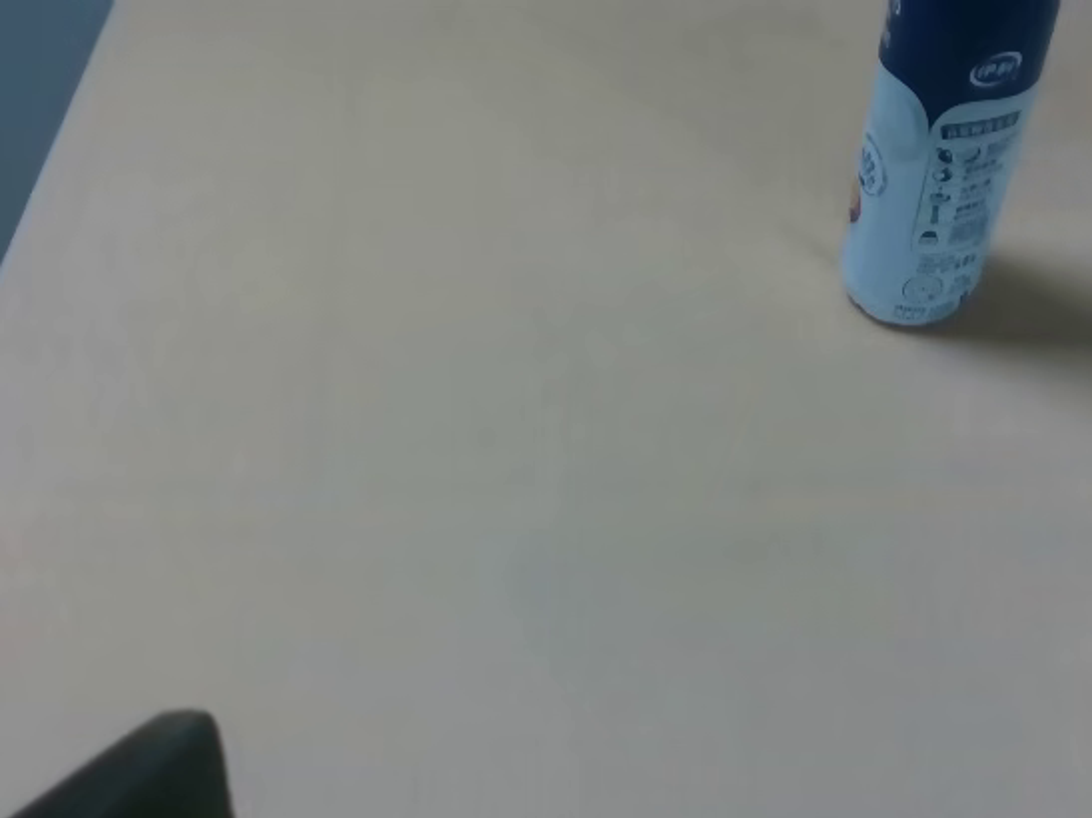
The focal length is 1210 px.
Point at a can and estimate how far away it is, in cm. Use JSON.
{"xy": [961, 60], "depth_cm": 34.2}
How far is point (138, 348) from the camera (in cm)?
44.1
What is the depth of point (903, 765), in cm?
34.9
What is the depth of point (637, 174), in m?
0.486
